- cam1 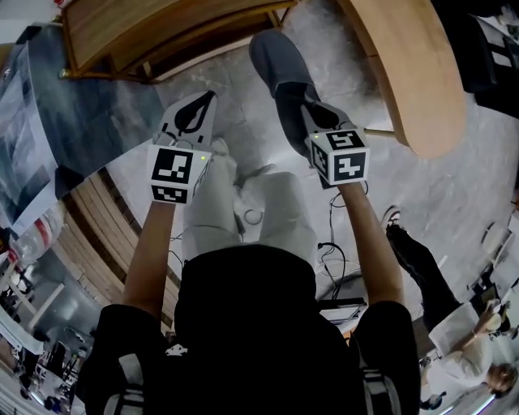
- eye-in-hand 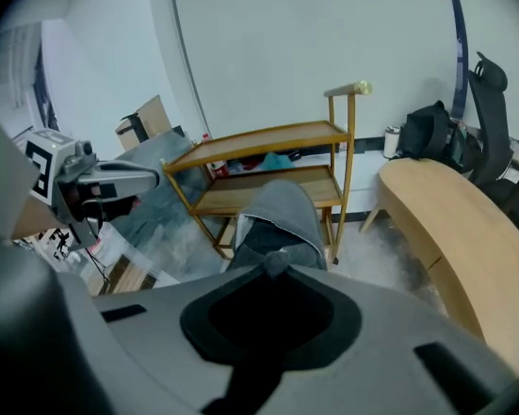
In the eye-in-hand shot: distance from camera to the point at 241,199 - 629 millimeters
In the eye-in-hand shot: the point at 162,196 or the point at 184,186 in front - the point at 162,196
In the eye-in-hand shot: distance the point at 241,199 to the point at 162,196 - 340 millimeters
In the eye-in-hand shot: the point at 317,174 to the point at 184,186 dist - 644 millimeters
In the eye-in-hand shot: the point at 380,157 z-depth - 678 millimeters
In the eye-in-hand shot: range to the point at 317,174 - 615 millimeters
